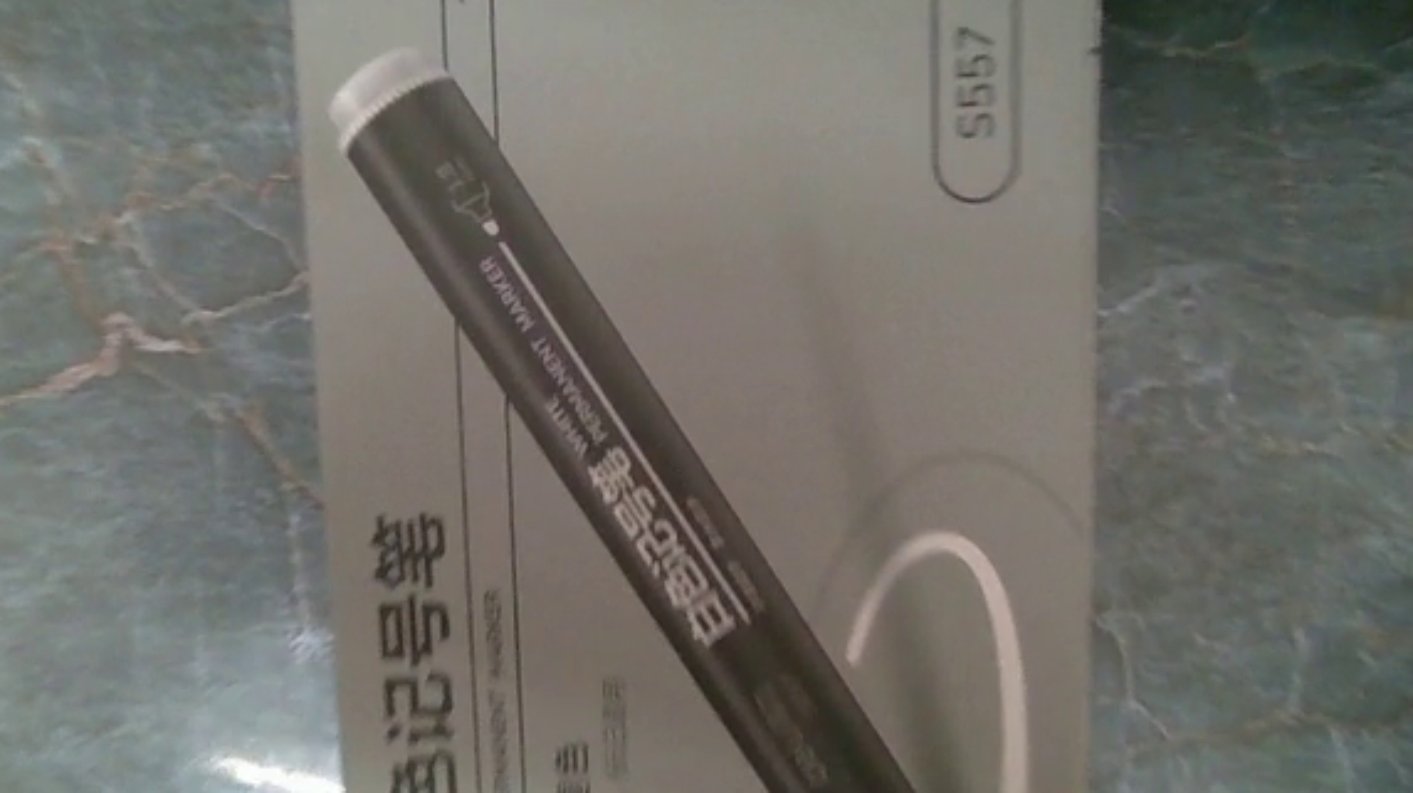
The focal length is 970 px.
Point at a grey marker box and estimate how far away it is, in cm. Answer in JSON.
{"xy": [697, 433], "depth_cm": 10.4}
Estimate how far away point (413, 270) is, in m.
0.104
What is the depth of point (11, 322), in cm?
14.4
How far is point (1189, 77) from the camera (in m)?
0.128
